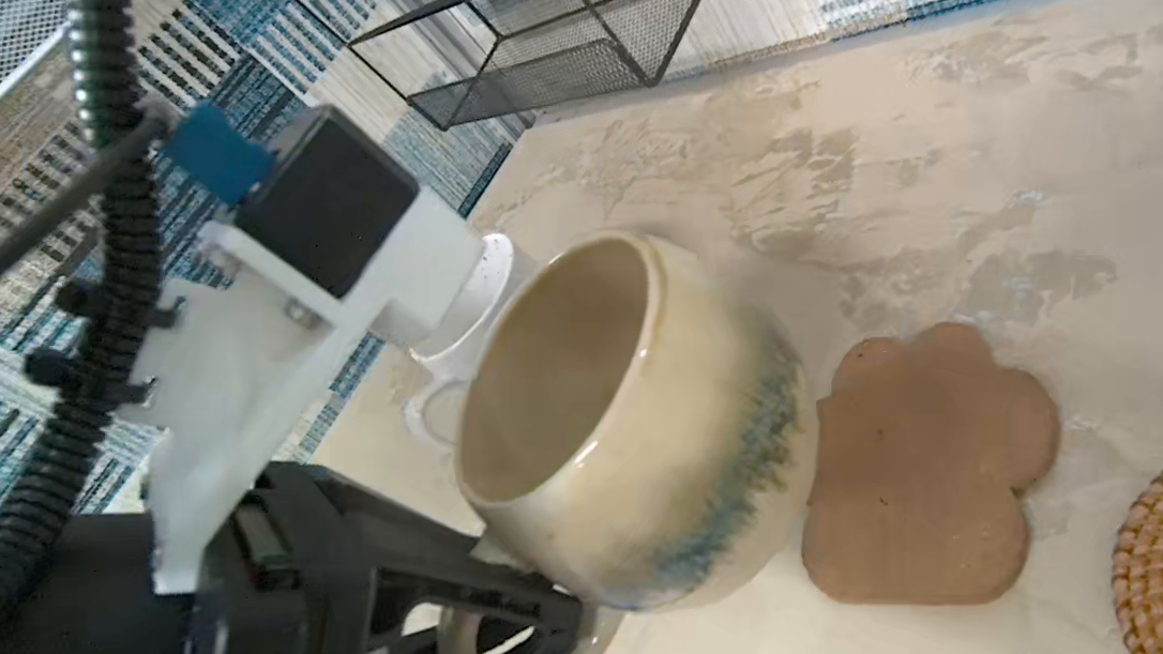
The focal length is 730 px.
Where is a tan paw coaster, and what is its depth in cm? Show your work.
Location: (938, 428)
Edges: (917, 602), (950, 324)
Span in pixels = sqrt((950 - 917)^2 + (602 - 324)^2) = 280 px
Physical span: about 11.9 cm
Depth = focal length * physical span / span in pixels = 730 * 11.9 / 280 = 31.0 cm
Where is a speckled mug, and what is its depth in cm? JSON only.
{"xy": [638, 410], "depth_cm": 17.5}
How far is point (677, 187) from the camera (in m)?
0.559
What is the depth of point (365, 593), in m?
0.141
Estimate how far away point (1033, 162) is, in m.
0.366
